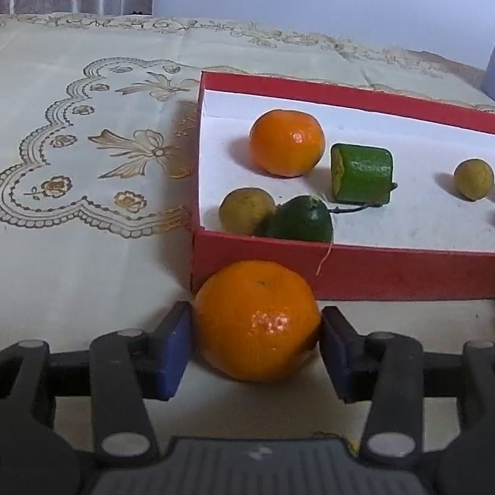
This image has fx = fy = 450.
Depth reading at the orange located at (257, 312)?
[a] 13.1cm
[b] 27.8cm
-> a
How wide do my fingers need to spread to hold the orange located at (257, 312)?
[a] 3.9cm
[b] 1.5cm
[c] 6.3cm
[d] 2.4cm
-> a
